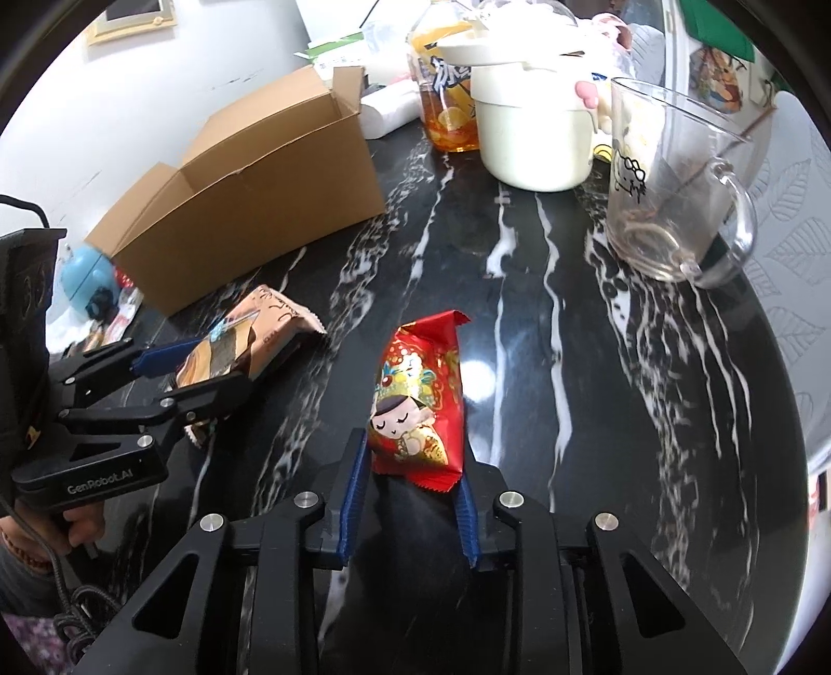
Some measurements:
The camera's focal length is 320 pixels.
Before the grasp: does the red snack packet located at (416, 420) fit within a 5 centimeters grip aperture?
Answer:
yes
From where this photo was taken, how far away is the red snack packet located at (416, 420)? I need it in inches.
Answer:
3.9 inches
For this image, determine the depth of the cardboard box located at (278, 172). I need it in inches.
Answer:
7.1 inches
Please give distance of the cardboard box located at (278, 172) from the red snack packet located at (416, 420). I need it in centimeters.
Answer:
18.9 centimeters
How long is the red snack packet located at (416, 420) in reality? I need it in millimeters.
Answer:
58 millimeters
